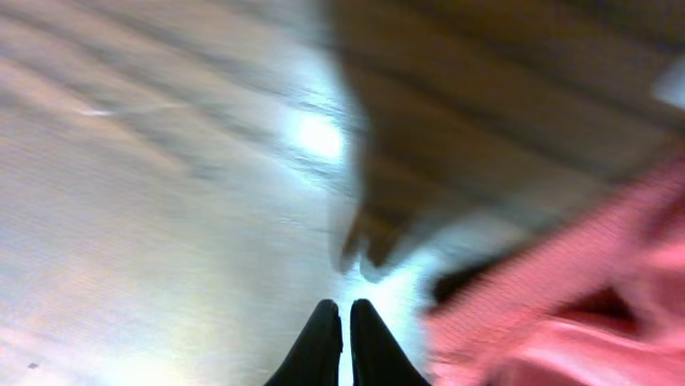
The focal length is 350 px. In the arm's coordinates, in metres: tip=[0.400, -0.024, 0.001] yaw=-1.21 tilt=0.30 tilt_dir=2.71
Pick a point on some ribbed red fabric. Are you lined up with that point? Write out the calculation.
Ribbed red fabric: at (507, 339)
Where the gripper would land: (349, 284)
Error right in the image ≈ 0.047 m
Error up in the image ≈ -0.008 m
Image right, in the arm's axes = (cos(yaw), sin(yaw)) = (cos(-1.21), sin(-1.21)) = (0.353, -0.936)
Image up, in the arm's axes = (-sin(yaw), cos(yaw)) = (0.936, 0.353)
Move = error right · image right + error up · image up = 0.047 · (0.353, -0.936) + (-0.008) · (0.936, 0.353) = (0.009, -0.047) m
Goal = tip + move = (0.400, -0.024) + (0.009, -0.047) = (0.409, -0.071) m
Distance to move = √(0.009² + (-0.047)²) = 0.048 m
Lined up (within 0.02 m)? 0.048 ≥ 0.02, so no
